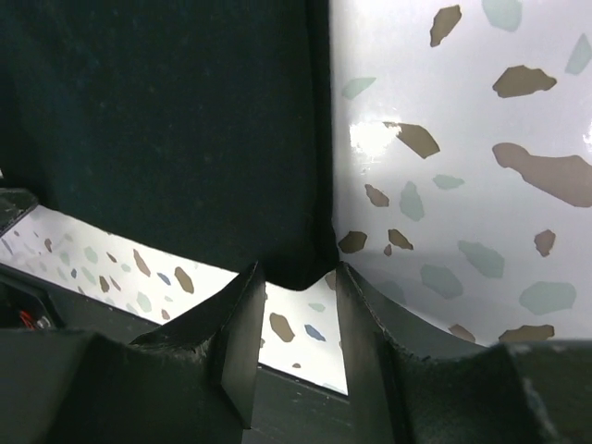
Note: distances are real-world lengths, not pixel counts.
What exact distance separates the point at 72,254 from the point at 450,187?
301 mm

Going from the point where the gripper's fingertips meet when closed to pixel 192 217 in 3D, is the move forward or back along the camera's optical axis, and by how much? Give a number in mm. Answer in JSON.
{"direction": "forward", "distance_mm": 29}

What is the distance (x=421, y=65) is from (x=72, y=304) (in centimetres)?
37.2

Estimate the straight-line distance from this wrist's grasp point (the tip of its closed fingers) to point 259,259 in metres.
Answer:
0.02

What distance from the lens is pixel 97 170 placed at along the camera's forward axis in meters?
0.21

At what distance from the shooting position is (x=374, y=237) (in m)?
0.14

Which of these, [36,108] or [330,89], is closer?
[330,89]

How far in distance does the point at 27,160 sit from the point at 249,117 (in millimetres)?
198

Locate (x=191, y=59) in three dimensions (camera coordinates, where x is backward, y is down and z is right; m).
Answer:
(-0.137, -0.064, -0.043)

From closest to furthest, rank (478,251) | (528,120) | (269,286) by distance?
(528,120) → (478,251) → (269,286)

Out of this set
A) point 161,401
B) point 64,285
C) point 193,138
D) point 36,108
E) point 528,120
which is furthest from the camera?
point 64,285

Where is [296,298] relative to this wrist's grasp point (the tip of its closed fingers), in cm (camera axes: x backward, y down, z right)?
(-2.5, 1.6, -0.2)

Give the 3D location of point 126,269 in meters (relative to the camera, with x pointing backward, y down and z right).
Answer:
(-0.257, 0.030, -0.126)

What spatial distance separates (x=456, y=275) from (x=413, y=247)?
0.02 m

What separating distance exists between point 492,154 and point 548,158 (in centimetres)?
1.3

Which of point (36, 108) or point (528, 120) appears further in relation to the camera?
point (36, 108)

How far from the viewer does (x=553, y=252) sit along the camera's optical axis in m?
0.10

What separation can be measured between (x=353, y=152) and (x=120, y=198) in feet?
0.49

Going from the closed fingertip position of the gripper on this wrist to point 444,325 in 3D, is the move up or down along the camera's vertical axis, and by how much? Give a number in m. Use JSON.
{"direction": "down", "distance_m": 0.019}

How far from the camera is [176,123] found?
0.16 m

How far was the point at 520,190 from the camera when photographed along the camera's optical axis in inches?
4.03

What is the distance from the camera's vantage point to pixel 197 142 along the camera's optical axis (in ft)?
0.51

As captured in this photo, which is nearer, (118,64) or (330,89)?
(330,89)

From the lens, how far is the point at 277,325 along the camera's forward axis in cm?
19.2

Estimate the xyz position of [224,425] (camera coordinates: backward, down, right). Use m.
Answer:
(-0.078, 0.043, -0.017)

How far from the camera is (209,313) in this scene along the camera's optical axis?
92 millimetres

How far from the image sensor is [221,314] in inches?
3.60
